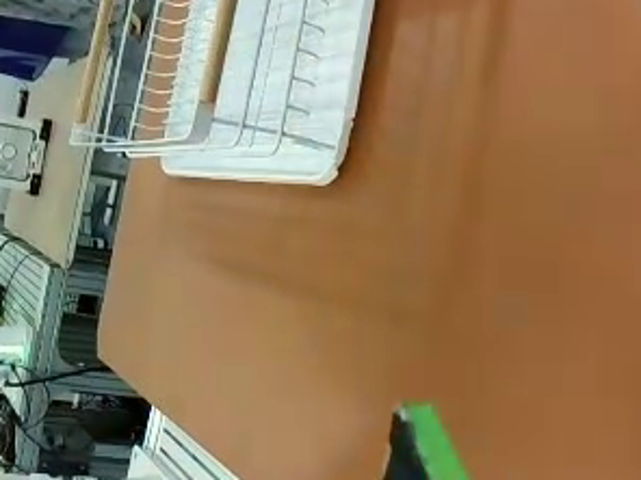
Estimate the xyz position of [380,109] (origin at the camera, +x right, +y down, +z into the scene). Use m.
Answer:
(0.050, -0.106, 0.631)

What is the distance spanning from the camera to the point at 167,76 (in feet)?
3.494

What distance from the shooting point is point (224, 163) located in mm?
866

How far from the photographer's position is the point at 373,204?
0.620 meters

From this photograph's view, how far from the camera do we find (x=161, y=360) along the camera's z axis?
3.022 ft

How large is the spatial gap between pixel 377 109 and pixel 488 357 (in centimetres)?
24.0

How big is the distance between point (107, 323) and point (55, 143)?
1332 millimetres

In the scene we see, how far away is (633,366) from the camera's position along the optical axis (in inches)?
15.55

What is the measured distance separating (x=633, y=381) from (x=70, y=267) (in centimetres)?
175.8

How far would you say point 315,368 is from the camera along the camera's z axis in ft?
2.124

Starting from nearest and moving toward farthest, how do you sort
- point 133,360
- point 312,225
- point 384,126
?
point 384,126 → point 312,225 → point 133,360

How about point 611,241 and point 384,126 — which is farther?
point 384,126

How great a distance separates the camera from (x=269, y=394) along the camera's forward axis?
70.0 centimetres

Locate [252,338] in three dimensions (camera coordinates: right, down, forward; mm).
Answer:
(-65, 95, 749)

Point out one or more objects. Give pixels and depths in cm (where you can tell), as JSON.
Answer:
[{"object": "table", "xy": [616, 204], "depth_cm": 42.3}, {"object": "rack", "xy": [247, 9]}]

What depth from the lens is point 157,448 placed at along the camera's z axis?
110.0 centimetres

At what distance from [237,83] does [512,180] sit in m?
0.456

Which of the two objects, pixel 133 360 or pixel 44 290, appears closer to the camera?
pixel 133 360
